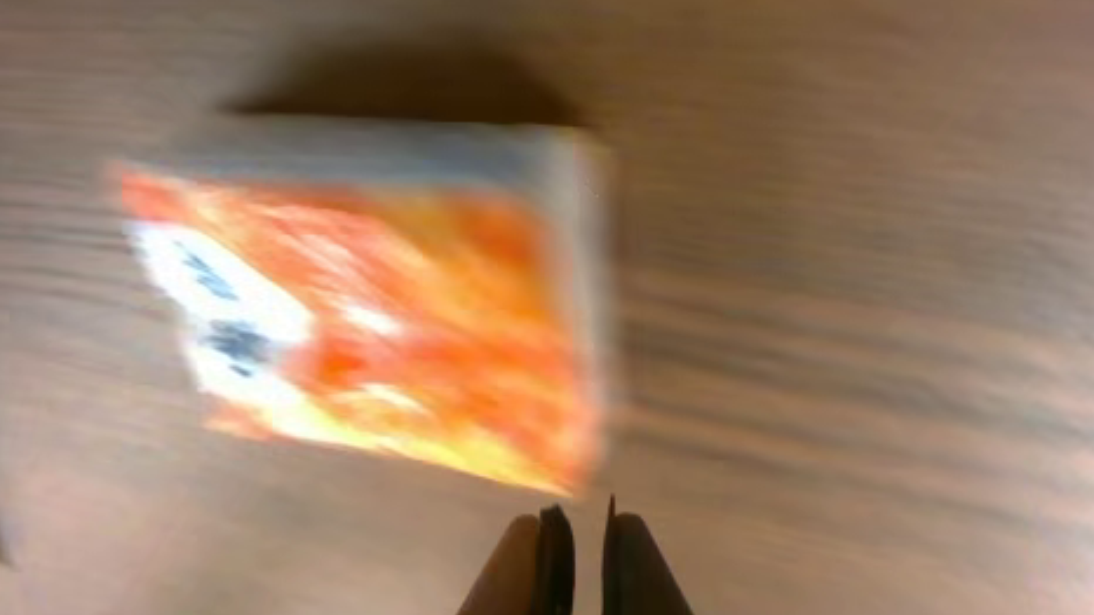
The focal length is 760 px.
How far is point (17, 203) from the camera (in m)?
0.167
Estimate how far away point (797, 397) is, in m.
0.128
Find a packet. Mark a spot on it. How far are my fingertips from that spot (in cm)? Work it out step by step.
Where the fingertips would meet: at (564, 559), depth ≈ 9.5 cm
Packet: at (372, 249), depth ≈ 10.4 cm
Ahead = object depth − fingertip depth = 10.4 − 9.5 = 0.9 cm
Right of the fingertips ≈ -2.6 cm
Down from the fingertips ≈ -3.9 cm
Distance = √(ahead² + right² + down²) = √(0.9² + (-2.6)² + (-3.9)²) = 4.8 cm
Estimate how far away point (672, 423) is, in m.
0.139
